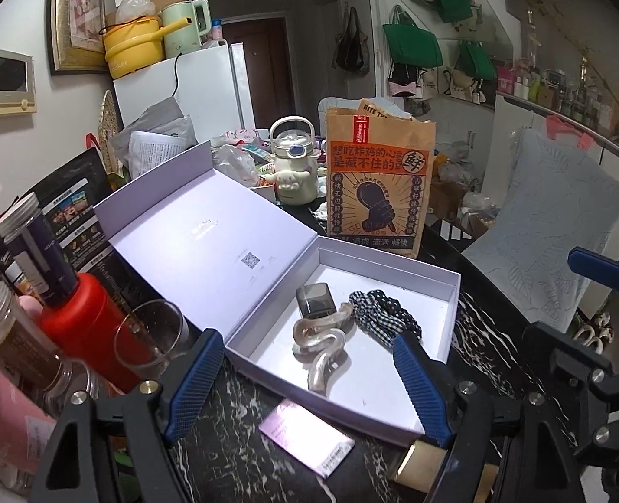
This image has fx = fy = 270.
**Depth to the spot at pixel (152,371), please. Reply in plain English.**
The camera sees the spot at pixel (152,371) at a depth of 19.7 centimeters.

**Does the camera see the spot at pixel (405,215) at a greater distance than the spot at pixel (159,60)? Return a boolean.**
False

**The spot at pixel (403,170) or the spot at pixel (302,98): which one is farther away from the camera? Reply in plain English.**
In this photo, of the spot at pixel (403,170) and the spot at pixel (302,98), the more distant one is the spot at pixel (302,98).

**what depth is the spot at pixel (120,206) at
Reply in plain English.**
The spot at pixel (120,206) appears at a camera distance of 29.1 centimeters.

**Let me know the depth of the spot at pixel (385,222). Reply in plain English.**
The spot at pixel (385,222) appears at a camera distance of 39.1 centimeters.

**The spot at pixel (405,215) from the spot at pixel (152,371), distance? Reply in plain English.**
distance from the spot at pixel (405,215) to the spot at pixel (152,371) is roughly 37.8 centimeters

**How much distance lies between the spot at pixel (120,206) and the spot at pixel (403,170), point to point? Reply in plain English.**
The direct distance between the spot at pixel (120,206) and the spot at pixel (403,170) works out to 39.1 centimeters.

